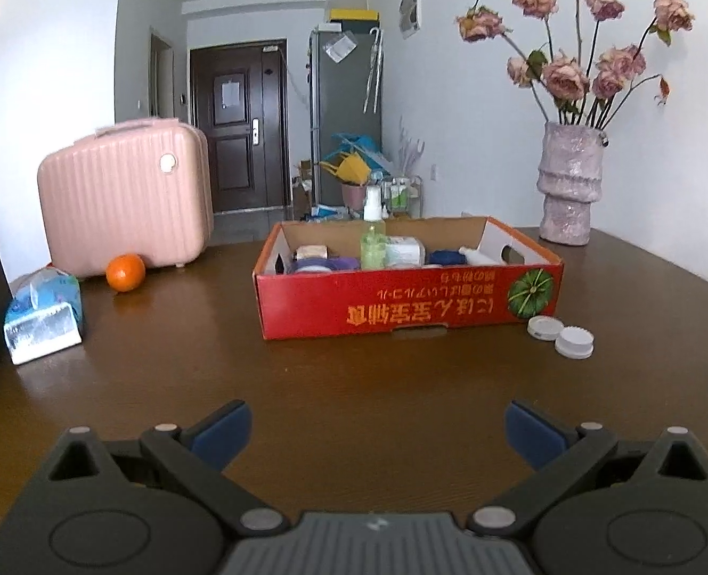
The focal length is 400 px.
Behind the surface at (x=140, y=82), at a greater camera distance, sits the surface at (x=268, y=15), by one hundred twenty-five centimetres.
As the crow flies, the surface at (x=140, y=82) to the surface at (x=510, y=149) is two hundred ninety-eight centimetres.
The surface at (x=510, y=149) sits one hundred twenty-nine centimetres from the camera.
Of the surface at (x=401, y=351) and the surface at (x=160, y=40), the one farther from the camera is the surface at (x=160, y=40).
